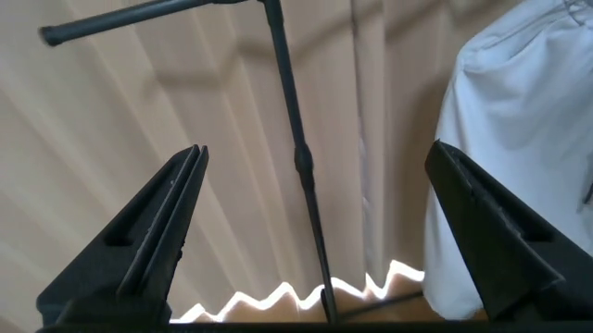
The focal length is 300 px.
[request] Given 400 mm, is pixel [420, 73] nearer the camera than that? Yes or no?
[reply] no
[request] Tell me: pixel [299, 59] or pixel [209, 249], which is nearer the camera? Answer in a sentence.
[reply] It looks like pixel [299, 59] is nearer.
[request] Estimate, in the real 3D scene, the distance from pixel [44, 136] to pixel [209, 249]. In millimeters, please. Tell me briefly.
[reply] Estimated: 516 mm.
